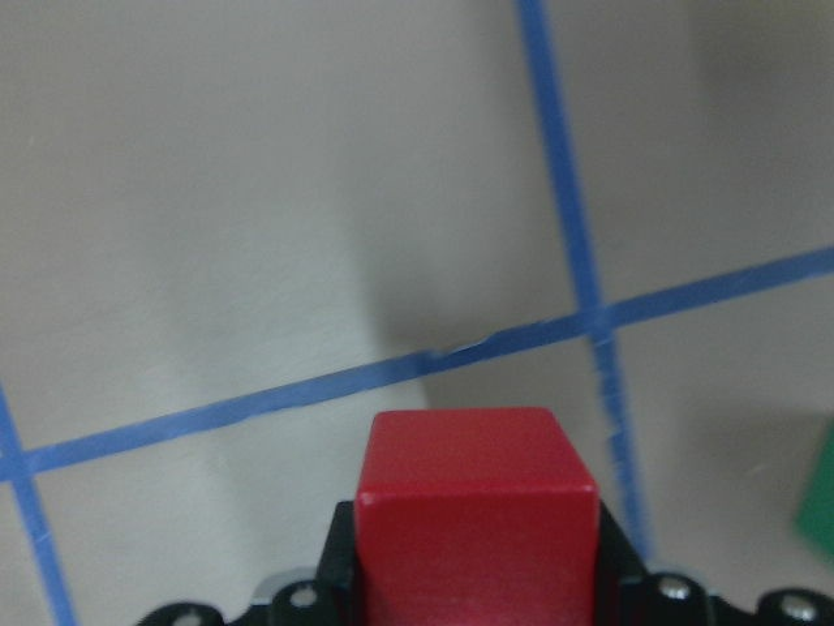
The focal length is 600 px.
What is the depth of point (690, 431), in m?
0.239
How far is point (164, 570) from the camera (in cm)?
25.1
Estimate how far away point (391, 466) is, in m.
0.133
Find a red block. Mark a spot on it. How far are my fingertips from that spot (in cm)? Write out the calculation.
Where the fingertips would meet: pixel (467, 532), depth: about 16.0 cm
Red block: pixel (478, 501), depth: about 12.3 cm
Forward = object depth - fingertip depth = 12.3 - 16.0 = -3.7 cm
Right of the fingertips: about -0.1 cm
Down from the fingertips: about -2.0 cm
Straight-line distance = sqrt(forward^2 + right^2 + down^2) = sqrt((-3.7)^2 + (-0.1)^2 + (-2.0)^2) = 4.2 cm
